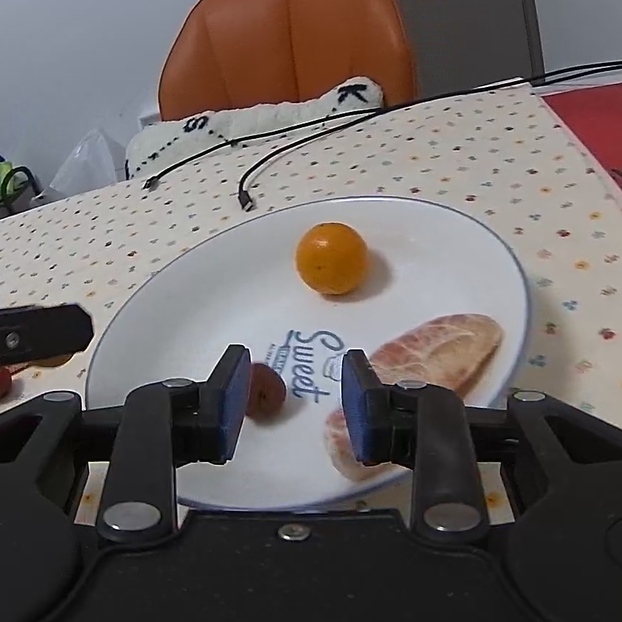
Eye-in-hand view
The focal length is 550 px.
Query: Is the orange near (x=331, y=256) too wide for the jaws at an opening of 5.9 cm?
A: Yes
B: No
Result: B
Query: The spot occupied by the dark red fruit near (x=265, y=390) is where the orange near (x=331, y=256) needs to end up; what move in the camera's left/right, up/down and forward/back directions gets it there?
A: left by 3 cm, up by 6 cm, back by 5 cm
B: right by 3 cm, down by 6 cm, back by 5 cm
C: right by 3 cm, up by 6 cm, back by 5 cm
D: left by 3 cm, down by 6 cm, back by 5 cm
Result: D
